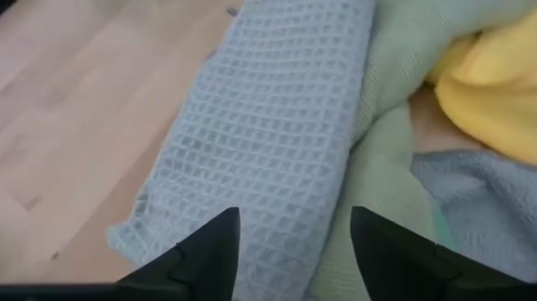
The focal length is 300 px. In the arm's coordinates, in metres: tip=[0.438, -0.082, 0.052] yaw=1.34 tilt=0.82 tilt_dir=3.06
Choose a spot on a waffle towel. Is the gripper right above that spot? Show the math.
Waffle towel: pixel (276, 159)
Where the gripper would land: (301, 236)
Offset right in the image ≈ -0.010 m
Offset up in the image ≈ 0.039 m
Image right, in the arm's axes = (cos(yaw), sin(yaw)) = (cos(1.34), sin(1.34)) = (0.229, 0.973)
Image up, in the arm's axes = (-sin(yaw), cos(yaw)) = (-0.973, 0.229)
Move = offset right × image right + offset up × image up = -0.010 × (0.229, 0.973) + 0.039 × (-0.973, 0.229) = (-0.040, -0.001) m
Goal = tip + move = (0.438, -0.082) + (-0.040, -0.001) = (0.398, -0.083) m
Length of the move = √((-0.040)² + (-0.001)²) = 0.040 m
Lined up (within 0.02 m)? 0.040 ≥ 0.02, so no
